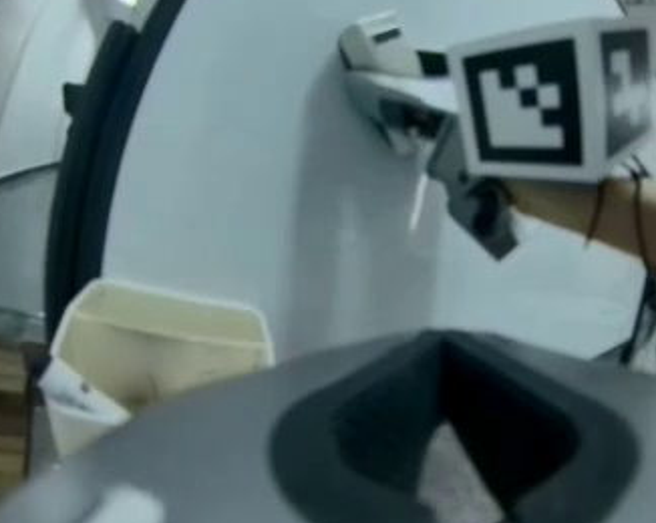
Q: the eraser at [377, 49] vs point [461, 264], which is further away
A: point [461, 264]
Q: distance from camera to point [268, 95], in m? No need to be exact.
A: 0.22 meters
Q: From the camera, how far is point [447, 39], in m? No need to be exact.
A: 0.24 meters
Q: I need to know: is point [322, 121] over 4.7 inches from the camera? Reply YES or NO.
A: YES
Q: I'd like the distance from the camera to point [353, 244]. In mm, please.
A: 271 millimeters
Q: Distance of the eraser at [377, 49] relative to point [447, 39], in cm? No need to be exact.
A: 12 centimeters
